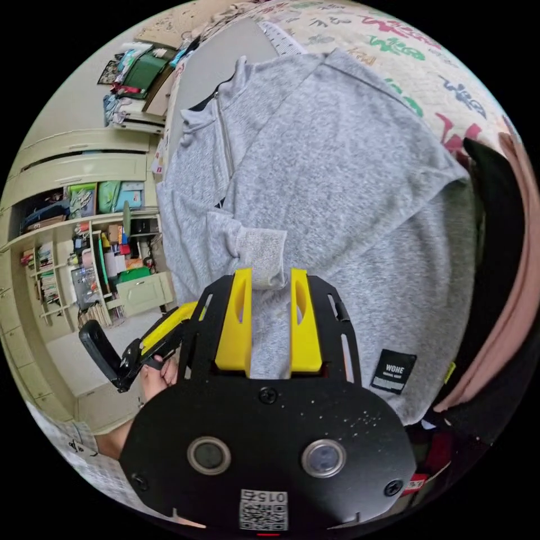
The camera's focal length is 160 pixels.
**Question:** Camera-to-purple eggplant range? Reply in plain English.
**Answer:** I can't see the purple eggplant here.

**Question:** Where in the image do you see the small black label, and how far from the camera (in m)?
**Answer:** x=392, y=369, 0.150 metres

